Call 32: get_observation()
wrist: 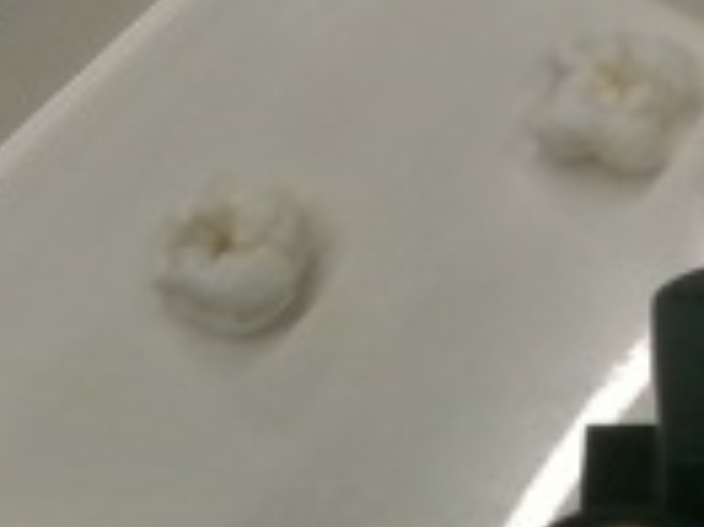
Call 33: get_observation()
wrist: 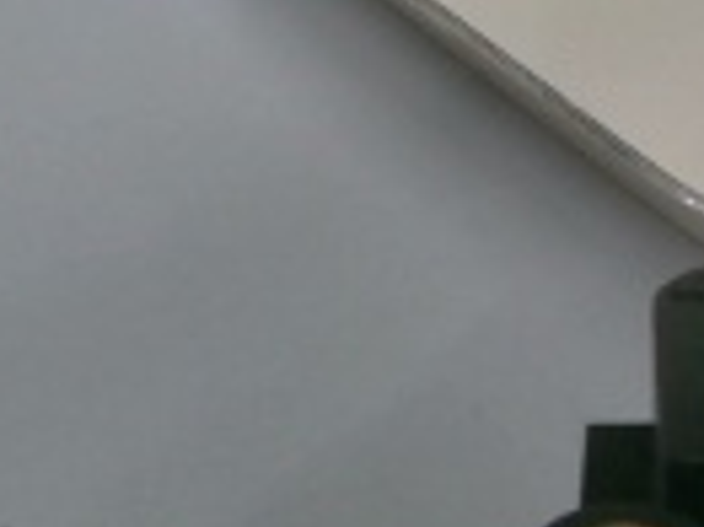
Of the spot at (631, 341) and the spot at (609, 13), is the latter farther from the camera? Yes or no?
yes
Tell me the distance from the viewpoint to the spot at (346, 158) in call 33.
around 7.1 inches
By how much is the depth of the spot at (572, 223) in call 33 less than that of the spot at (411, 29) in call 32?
1.4 inches
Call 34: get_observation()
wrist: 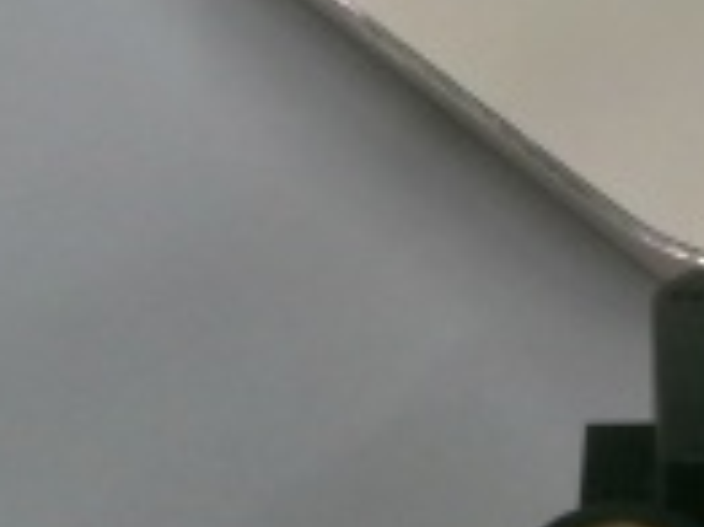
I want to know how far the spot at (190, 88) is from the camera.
around 7.7 inches
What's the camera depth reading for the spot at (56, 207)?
around 7.2 inches
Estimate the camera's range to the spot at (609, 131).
around 6.9 inches
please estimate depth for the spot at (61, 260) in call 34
around 7.0 inches
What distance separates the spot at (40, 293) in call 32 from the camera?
around 7.6 inches
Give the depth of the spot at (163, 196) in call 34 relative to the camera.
around 7.1 inches
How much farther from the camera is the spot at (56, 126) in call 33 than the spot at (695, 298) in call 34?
3.8 inches
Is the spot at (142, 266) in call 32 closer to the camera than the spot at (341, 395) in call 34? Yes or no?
no
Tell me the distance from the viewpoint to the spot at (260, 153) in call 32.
around 7.7 inches
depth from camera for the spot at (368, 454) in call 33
around 5.9 inches
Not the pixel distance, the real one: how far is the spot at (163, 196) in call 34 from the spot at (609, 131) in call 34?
around 2.6 inches
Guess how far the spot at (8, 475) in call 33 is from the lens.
around 6.2 inches
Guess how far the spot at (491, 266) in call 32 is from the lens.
around 7.0 inches
